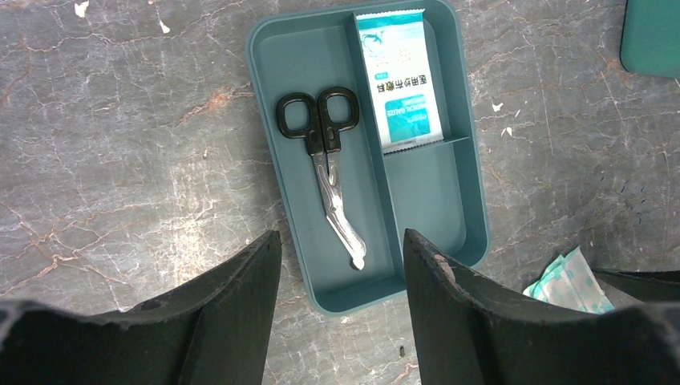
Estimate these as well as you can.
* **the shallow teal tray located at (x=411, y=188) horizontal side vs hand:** right
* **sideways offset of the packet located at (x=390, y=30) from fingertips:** 3.7 cm to the right
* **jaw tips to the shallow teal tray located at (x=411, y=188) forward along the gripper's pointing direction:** 10.8 cm
